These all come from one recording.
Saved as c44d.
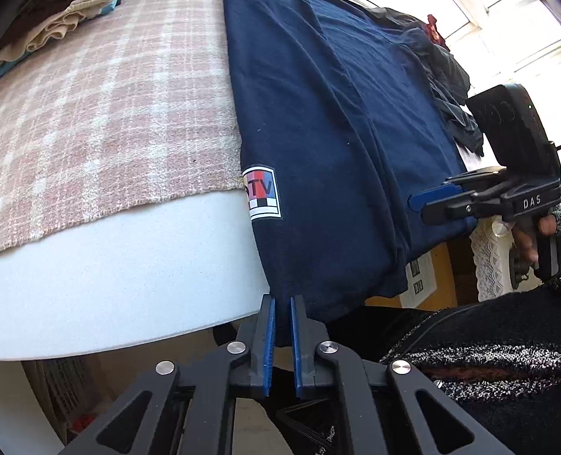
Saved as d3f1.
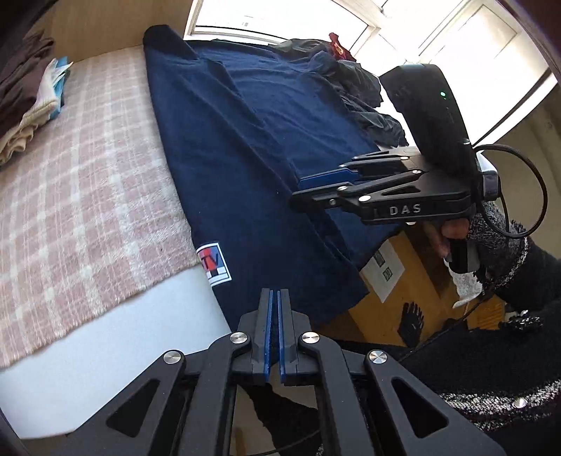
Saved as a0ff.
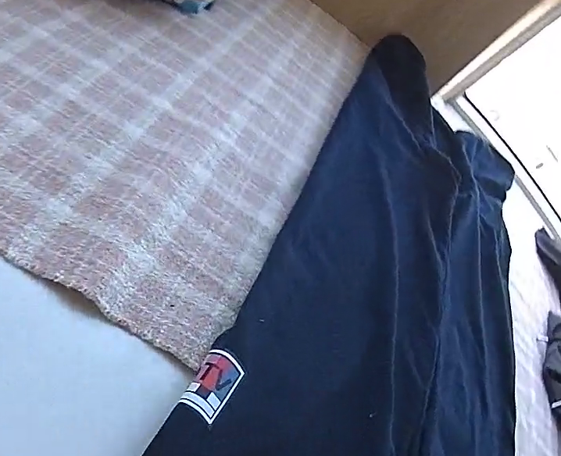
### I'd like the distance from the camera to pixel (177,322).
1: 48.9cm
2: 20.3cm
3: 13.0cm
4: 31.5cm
2

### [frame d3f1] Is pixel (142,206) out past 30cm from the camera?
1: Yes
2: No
2

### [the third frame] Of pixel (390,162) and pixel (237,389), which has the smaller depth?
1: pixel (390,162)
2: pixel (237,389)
2

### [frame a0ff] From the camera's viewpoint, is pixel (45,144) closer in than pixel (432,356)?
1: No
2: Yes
2

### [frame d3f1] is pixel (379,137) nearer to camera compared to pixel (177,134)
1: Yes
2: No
2

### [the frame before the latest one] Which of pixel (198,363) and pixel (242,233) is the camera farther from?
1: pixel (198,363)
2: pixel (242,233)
2

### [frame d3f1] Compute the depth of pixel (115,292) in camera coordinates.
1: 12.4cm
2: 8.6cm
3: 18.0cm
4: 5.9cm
1

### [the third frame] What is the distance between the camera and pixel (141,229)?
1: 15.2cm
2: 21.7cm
2

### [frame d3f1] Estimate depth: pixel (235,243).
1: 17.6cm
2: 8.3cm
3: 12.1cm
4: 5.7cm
1

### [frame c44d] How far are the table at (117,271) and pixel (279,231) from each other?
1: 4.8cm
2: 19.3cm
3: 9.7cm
3

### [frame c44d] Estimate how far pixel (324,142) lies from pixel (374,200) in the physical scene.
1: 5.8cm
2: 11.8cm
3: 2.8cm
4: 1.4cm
1

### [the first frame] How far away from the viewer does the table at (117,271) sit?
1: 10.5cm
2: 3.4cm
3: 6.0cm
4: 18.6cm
1

